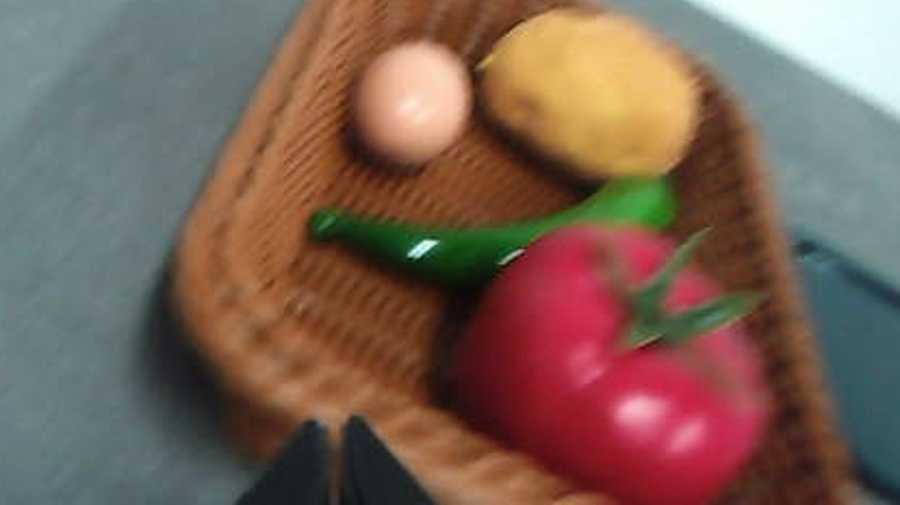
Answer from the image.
<question>With the tomato @ (606,360) as reference, answer right or left: where is the green pepper in the image?</question>
<answer>left</answer>
<question>vertically in the picture, does the tomato @ (606,360) go down or up to reach the green pepper?</question>
<answer>up</answer>
<question>Say the robot moves its gripper 100 millimetres forward in the direction it's pointing. Would the fingertips end up short of where they'd be level with the green pepper? Return a boolean.</question>
<answer>True</answer>
